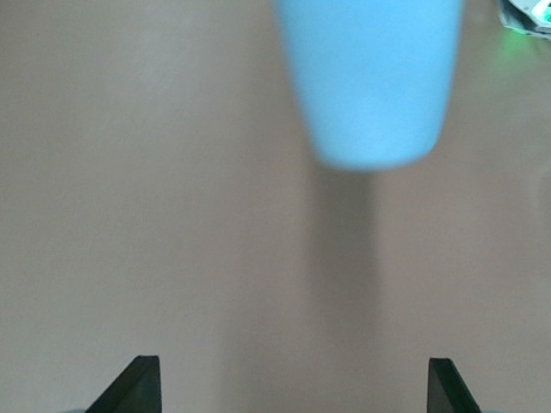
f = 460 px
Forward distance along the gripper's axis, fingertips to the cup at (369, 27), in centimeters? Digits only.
5.8

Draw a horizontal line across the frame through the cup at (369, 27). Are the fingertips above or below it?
below

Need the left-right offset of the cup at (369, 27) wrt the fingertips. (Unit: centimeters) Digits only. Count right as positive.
3.1

